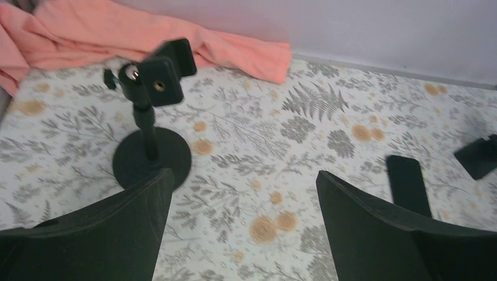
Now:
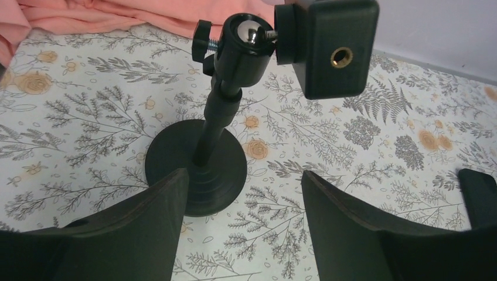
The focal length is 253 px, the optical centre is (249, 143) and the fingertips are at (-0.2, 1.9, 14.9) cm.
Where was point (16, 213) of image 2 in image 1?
[19, 198]
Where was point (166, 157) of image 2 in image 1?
[127, 155]
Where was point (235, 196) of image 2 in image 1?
[182, 182]
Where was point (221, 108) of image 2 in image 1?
[142, 118]
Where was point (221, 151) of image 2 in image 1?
[170, 149]
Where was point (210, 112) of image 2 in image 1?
[138, 121]
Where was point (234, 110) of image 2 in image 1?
[151, 118]
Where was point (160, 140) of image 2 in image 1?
[125, 143]
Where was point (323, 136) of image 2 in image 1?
[261, 134]
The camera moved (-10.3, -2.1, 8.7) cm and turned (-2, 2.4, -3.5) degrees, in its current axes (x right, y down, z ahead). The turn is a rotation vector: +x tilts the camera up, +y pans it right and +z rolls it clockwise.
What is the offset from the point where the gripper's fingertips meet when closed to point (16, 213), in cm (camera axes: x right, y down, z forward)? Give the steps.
In image 1: (19, 198)
Lens distortion: small
Corrected for the turn = (19, 198) rotated by (2, -2.4, 3.5) degrees = (-2, 176)
Disparity in y = 176 - 213 = -37 px
Pixels from centre = 176 - 143 = 33 px
Depth = (focal length × move down - pixels from centre × move ahead) / disparity = (253 × (-2.1) - 33 × 8.7) / (-37) = (-531.3 - 287.1) / (-37) = -818.4 / (-37) = 22.1 cm
Right of the camera ≈ -20.7 cm
Down from the camera ≈ 6.2 cm
From the fingertips = (right, down, depth) - fingertips = (-20.7, 6.2, 22.1) - (-0.2, 1.9, 14.9) = (-20.5, 4.3, 7.2) cm
If I closed now, would that point be between the fingertips? no
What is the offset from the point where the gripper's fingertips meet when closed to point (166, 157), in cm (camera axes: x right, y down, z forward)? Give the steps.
In image 1: (127, 155)
Lens distortion: small
Corrected for the turn = (127, 155) rotated by (2, -2.4, 3.5) degrees = (113, 138)
Disparity in x = 113 - 166 = -53 px
Pixels from centre = 113 - 249 = -136 px
Depth = (focal length × move right - pixels from centre × move ahead) / disparity = (253 × (-10.3) - (-136) × 8.7) / (-53) = (-2605.9 - (-1183.2)) / (-53) = -1422.7 / (-53) = 26.8 cm
Right of the camera = (x - centre x) × depth / focal length = (166 - 249) × 26.8 / 253 = -8.8 cm
Down from the camera = (y - centre y) × depth / focal length = (157 - 143) × 26.8 / 253 = 1.5 cm
From the fingertips = (right, down, depth) - fingertips = (-8.8, 1.5, 26.8) - (-0.2, 1.9, 14.9) = (-8.6, -0.4, 11.9) cm
If I closed now, would that point be between the fingertips? no
